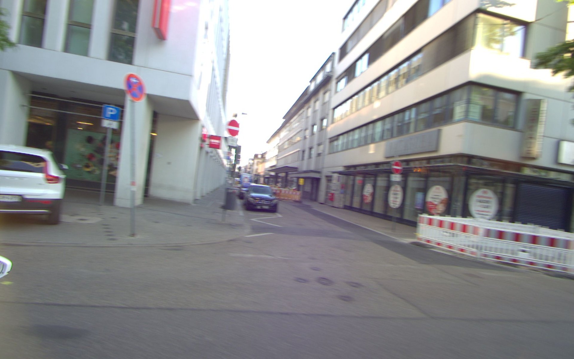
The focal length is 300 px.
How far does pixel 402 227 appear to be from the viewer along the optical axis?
15.9m

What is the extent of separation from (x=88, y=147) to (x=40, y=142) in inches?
72.5

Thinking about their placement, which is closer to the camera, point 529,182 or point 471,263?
point 471,263

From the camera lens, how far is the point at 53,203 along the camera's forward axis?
6228 millimetres

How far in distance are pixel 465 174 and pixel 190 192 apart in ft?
41.2

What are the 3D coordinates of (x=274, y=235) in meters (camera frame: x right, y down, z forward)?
(-0.42, 1.44, 9.19)

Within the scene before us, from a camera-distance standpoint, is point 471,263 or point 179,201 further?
point 179,201

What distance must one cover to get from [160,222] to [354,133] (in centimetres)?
1976

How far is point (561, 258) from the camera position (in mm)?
10445

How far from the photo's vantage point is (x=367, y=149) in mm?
21878

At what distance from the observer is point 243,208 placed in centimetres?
1813

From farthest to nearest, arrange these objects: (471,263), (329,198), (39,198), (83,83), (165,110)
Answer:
(329,198) → (165,110) → (83,83) → (471,263) → (39,198)

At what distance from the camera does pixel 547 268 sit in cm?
833

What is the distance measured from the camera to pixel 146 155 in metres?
10.9

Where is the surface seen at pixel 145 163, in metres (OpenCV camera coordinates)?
(-5.29, -0.85, 10.92)

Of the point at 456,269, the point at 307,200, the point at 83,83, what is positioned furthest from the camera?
the point at 307,200

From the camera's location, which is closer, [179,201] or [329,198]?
[179,201]

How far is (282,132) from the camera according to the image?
6464 centimetres

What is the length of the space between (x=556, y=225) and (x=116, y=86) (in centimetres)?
2002

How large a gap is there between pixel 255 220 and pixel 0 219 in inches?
311

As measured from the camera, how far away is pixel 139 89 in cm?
665

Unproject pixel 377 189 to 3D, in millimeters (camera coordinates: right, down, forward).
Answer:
(6316, 153, 20881)

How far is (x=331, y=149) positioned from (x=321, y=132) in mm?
4894
